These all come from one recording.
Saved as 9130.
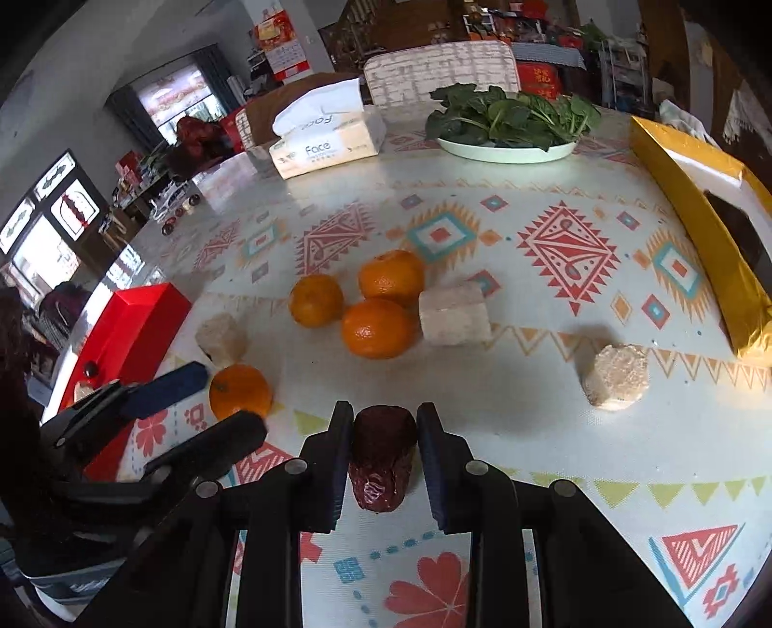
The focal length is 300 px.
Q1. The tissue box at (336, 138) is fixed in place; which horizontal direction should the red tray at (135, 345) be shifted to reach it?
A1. Right.

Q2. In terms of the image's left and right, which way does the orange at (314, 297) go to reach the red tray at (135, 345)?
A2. Left.

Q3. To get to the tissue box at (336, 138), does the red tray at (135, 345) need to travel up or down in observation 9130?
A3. Up.

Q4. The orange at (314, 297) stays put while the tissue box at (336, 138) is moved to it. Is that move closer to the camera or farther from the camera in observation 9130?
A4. Closer.

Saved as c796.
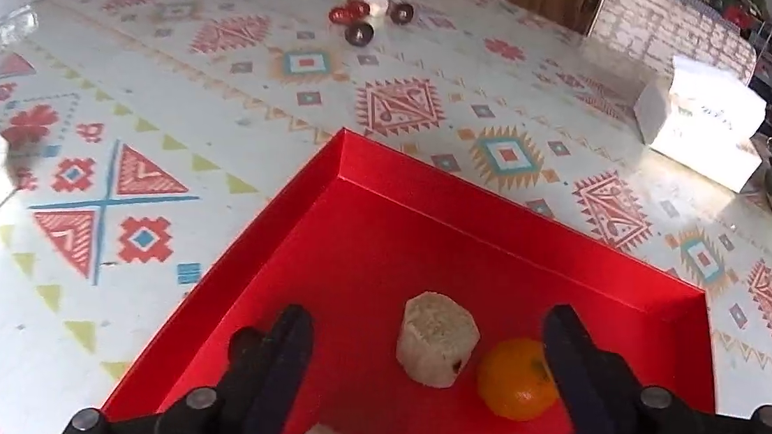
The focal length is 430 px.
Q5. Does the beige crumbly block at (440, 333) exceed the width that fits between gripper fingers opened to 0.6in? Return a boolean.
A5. True

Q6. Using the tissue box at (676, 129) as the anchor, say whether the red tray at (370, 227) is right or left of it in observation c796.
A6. Left.

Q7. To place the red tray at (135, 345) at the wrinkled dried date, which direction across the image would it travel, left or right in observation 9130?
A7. Right.

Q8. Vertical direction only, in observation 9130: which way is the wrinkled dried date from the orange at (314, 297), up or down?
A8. Down.

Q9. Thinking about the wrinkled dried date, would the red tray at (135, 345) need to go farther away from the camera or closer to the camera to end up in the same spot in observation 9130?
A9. Closer.

